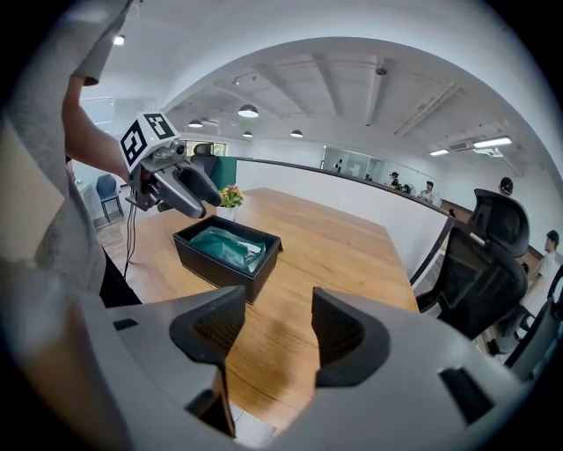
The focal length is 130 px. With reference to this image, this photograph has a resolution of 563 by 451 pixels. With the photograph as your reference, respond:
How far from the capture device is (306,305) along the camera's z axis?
25.8 centimetres

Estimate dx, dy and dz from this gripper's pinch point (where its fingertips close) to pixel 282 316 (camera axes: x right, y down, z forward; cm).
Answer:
(0.6, 13.0, 12.2)

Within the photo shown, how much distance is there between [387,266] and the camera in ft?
1.345

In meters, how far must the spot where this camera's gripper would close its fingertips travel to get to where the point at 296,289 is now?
0.217

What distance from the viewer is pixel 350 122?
4470 mm

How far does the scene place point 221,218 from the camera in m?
0.337

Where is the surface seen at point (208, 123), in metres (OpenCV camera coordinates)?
(-3.329, -4.395, 4.631)

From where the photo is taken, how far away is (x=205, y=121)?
4445 millimetres

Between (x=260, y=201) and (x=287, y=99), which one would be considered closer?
(x=260, y=201)

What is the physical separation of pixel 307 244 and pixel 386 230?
725 mm

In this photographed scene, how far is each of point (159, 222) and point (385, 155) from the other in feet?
22.135

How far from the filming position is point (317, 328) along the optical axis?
0.089 metres

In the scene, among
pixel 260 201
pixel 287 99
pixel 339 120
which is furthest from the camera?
pixel 339 120

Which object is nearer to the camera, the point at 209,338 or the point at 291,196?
the point at 209,338

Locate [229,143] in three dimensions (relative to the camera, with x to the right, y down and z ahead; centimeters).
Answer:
(-278.4, -411.4, 600.0)

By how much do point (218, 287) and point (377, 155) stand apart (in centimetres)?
657.4

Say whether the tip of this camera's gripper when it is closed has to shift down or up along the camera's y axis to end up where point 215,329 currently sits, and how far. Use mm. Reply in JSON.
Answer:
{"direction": "down", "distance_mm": 17}

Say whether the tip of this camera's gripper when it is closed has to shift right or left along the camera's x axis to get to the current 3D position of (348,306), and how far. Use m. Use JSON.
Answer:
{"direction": "right", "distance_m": 0.045}

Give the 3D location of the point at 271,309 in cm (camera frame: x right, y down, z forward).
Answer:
(-2.4, 17.4, 23.9)

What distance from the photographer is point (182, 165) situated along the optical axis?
0.650 feet

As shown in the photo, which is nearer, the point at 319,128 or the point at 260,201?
the point at 260,201

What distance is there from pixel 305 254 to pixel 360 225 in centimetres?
51.1

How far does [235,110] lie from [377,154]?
6306 mm

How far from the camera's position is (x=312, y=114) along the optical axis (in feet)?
15.710

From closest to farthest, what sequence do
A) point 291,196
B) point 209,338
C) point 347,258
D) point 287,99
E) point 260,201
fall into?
1. point 209,338
2. point 347,258
3. point 260,201
4. point 291,196
5. point 287,99

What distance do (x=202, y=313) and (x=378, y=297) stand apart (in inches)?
16.05

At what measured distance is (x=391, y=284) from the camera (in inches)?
13.06
